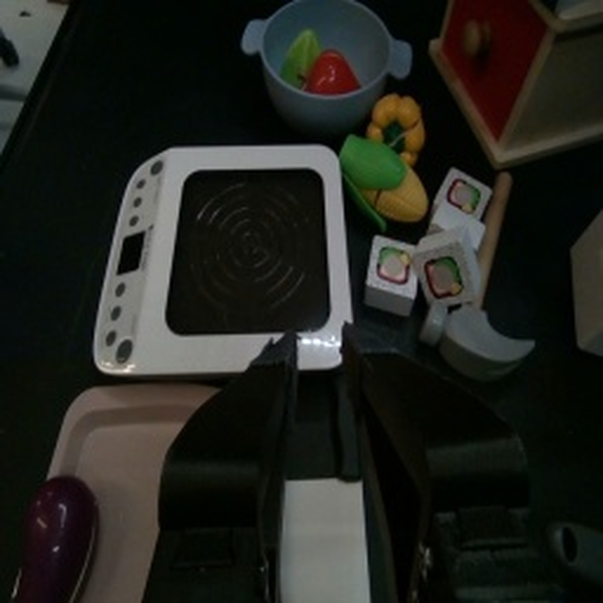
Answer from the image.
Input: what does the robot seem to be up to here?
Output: it looks like the gripper is working with toy kitchen items on a dark table.
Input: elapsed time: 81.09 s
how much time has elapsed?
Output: 81.09 seconds
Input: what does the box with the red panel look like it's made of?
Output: probably wood
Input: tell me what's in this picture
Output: a black gripper reaches over a dark table with a white toy stove, play vegetables, a bowl, some small blocks and a tray.
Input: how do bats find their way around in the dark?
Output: many bats use echolocation, making sounds and listening for the echoes.
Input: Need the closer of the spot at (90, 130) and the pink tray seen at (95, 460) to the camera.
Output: the pink tray seen at (95, 460)
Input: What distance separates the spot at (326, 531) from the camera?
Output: 0.216 metres
